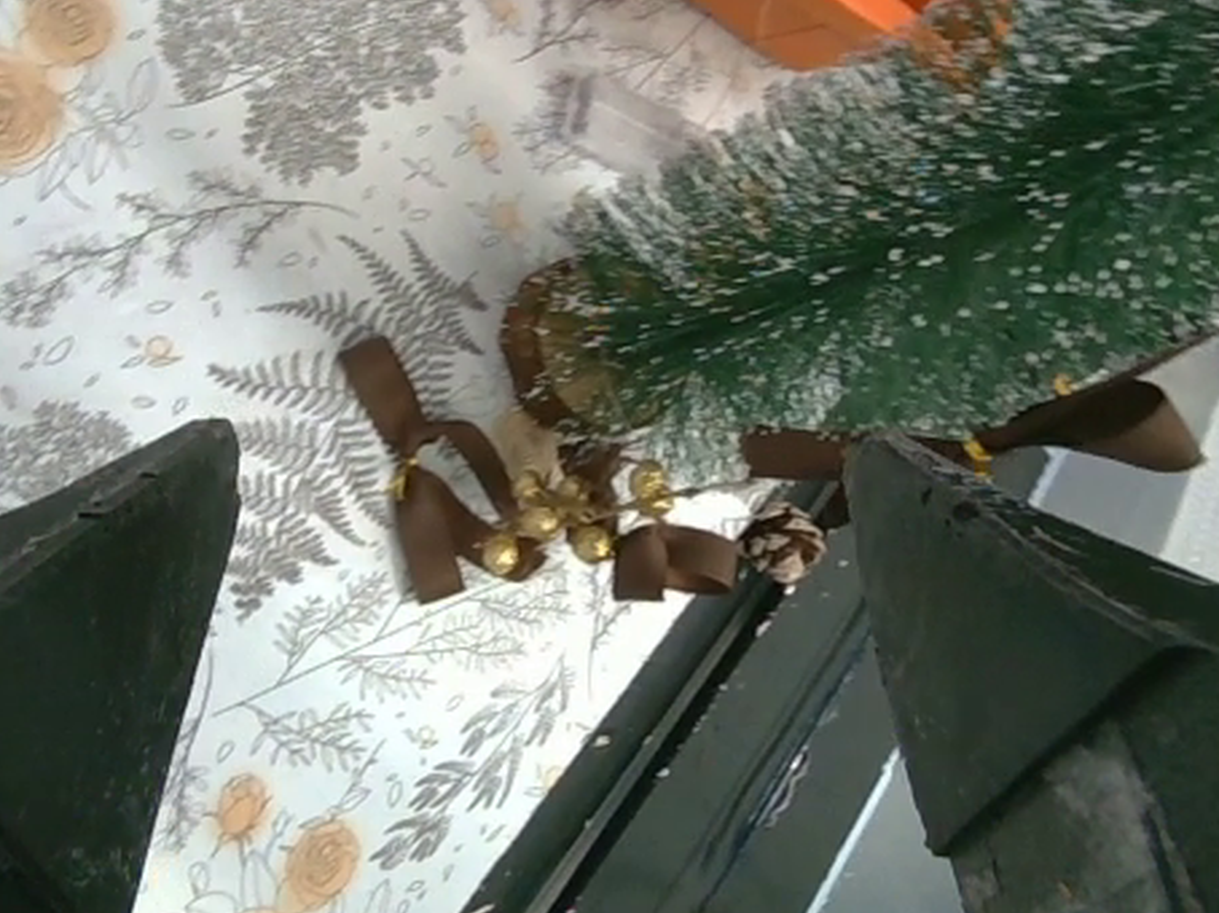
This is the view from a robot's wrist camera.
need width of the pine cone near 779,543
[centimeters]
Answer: 3.7 centimetres.
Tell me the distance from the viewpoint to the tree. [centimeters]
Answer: 19.3 centimetres.
